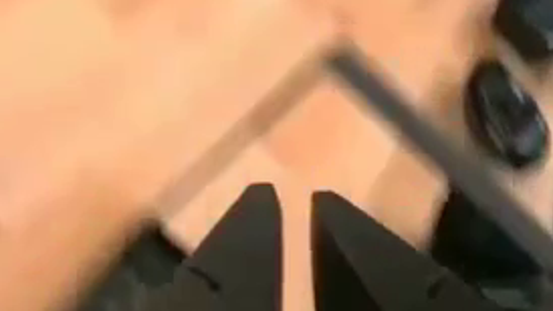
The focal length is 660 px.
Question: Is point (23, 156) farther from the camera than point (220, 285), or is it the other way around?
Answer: point (23, 156)

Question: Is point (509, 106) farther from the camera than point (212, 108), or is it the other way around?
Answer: point (509, 106)

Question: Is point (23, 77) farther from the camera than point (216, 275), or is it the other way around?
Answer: point (23, 77)

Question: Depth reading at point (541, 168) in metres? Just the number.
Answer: 0.526

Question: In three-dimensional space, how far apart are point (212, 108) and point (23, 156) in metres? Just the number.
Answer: 0.112

